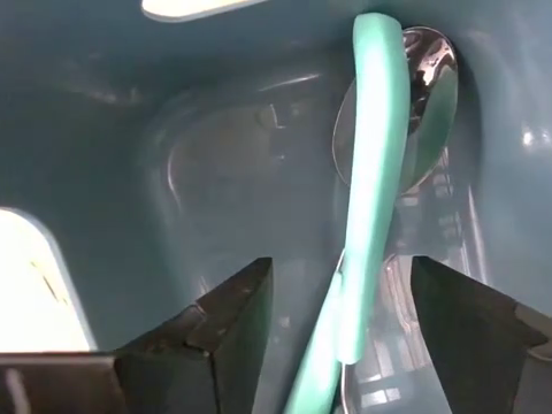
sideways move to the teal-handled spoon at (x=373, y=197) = Right by 0.7 cm
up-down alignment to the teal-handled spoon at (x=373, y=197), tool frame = Up by 2.3 cm
